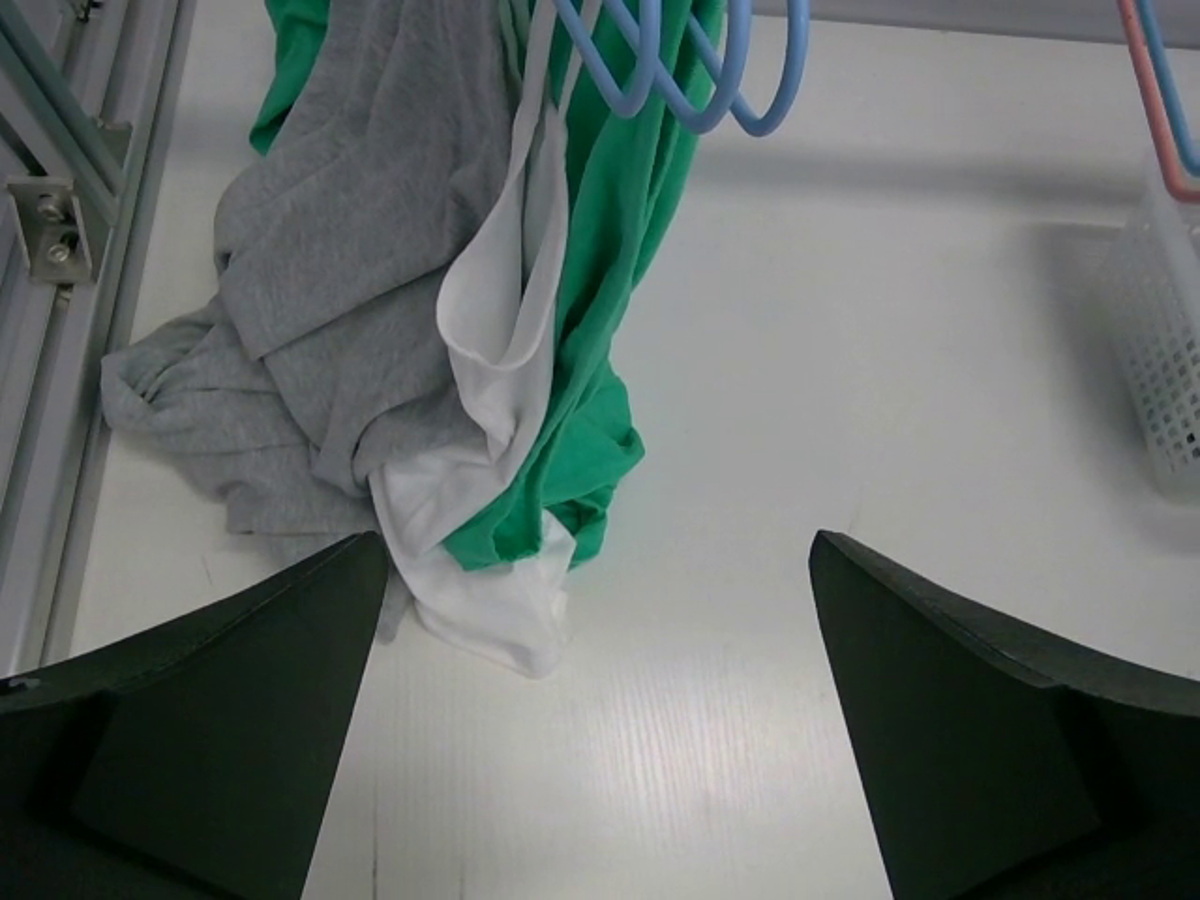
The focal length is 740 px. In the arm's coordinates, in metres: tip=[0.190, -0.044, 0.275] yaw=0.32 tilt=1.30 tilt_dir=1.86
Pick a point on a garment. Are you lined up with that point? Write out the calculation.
Garment: pixel (310, 375)
Spot straight below the gripper: (547, 693)
Error right in the picture: about -0.125 m
Error up in the picture: about 0.143 m
Picture right, in the arm's axes = (cos(yaw), sin(yaw)) = (cos(0.32), sin(0.32)) = (0.949, 0.315)
Picture up, in the arm's axes = (-sin(yaw), cos(yaw)) = (-0.315, 0.949)
Move = error right * picture right + error up * picture up = -0.125 * (0.949, 0.315) + 0.143 * (-0.315, 0.949) = (-0.164, 0.096) m
New position = tip + move = (0.190, -0.044) + (-0.164, 0.096) = (0.026, 0.052) m
Distance to move = sqrt((-0.164)^2 + 0.096^2) = 0.190 m
Lined up (within 0.02 m)? 0.190 >= 0.02, so no
